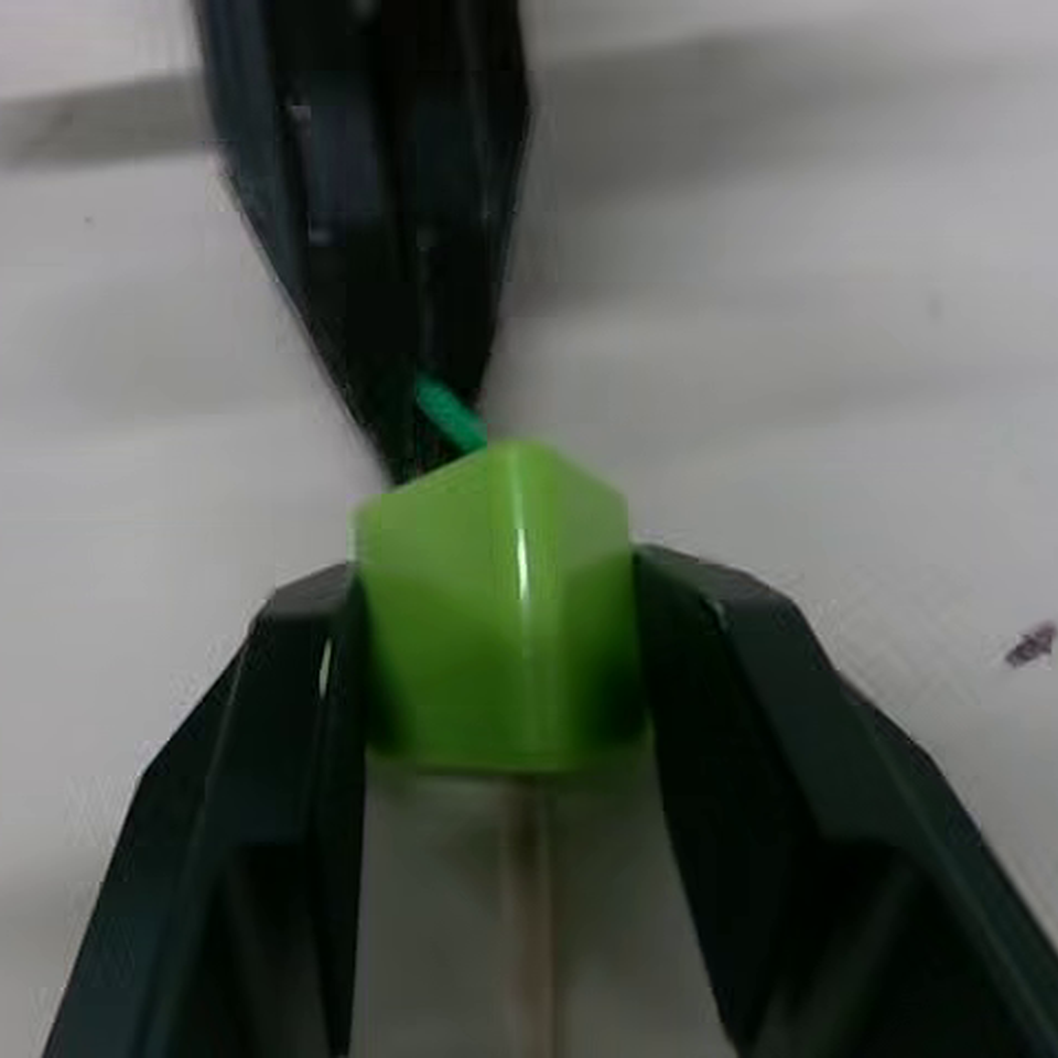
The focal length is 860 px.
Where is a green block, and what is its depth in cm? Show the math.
Pixel: (492, 560)
Edges: (487, 449), (510, 772)
Apparent size = √((510 - 487)² + (772 - 449)²) = 324 px
Real size ≈ 2.9 cm
Depth = focal length × real size / apparent size = 860 × 2.9 / 324 = 7.7 cm
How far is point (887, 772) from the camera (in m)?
0.061
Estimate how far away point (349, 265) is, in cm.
8.7
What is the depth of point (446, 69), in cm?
8.5
